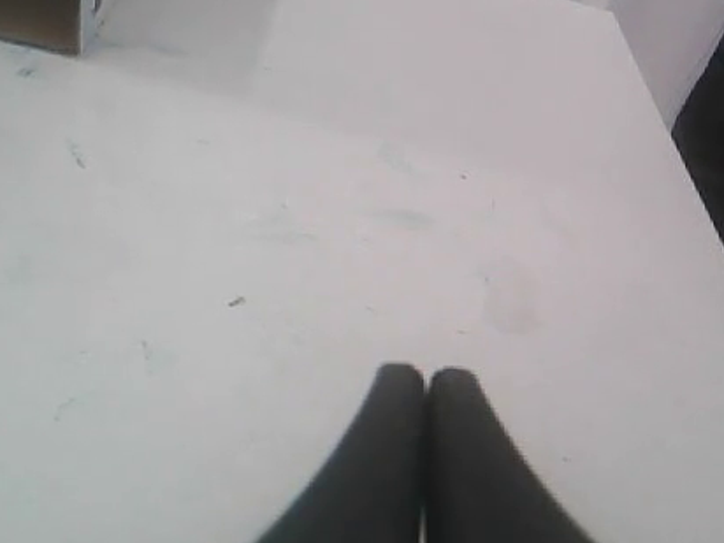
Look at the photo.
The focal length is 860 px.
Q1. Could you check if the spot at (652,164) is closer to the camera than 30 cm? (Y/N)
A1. N.

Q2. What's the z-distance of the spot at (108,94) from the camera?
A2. 42.8 cm.

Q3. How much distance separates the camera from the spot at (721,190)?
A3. 220.0 cm.

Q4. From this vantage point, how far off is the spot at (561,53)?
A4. 61.3 cm.

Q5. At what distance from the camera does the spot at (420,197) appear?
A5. 43.3 cm.

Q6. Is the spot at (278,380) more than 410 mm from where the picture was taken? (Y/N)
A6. N.

